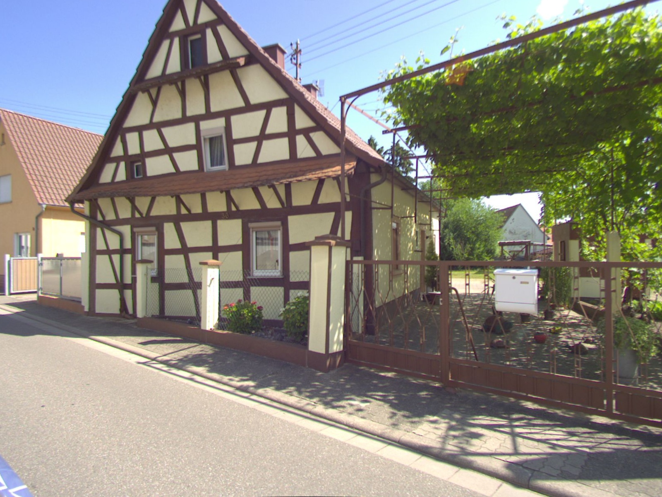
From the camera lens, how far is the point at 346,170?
7.27m

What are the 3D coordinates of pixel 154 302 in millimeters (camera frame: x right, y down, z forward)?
(-4065, 1192, 9298)

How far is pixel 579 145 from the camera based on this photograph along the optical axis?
8400 millimetres

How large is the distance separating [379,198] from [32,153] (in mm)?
17903

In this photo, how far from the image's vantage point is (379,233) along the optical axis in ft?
26.5

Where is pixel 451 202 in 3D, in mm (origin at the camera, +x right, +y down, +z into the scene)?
(4917, -1841, 17142)

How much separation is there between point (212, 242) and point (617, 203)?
8.81 meters

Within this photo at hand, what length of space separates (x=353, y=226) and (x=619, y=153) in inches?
224

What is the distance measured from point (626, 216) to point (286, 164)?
6.95 m

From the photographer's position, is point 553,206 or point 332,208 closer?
point 332,208

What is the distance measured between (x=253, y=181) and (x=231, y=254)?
1615 mm

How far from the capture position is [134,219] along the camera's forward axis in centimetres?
946

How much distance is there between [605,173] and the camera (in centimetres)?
932

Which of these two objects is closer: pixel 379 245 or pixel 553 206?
pixel 379 245

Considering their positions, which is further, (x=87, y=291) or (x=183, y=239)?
(x=87, y=291)

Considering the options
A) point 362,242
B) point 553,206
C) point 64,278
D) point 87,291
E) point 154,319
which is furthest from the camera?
point 553,206

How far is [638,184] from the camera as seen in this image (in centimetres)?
708

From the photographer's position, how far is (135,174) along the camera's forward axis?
966cm

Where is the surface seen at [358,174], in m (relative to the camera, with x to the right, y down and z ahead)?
(0.49, -1.31, 7.51)

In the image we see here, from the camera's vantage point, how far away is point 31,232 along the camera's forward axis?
1712cm

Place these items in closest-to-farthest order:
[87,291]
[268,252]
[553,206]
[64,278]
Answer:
[268,252] → [87,291] → [64,278] → [553,206]

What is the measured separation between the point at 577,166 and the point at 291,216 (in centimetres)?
756

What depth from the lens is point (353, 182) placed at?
7.72 meters
